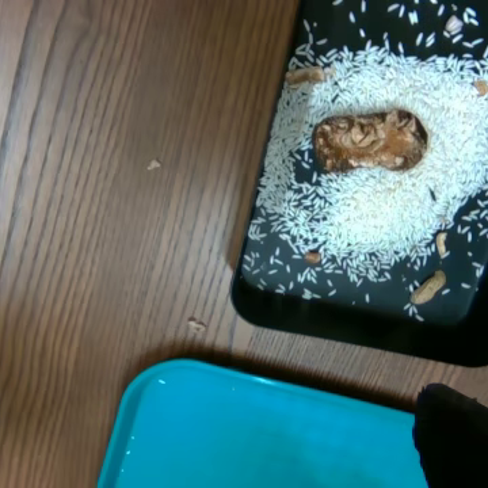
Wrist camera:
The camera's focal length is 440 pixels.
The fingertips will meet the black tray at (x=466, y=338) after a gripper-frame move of 18.2 centimeters to the right, 12.1 centimeters down and 17.6 centimeters forward.
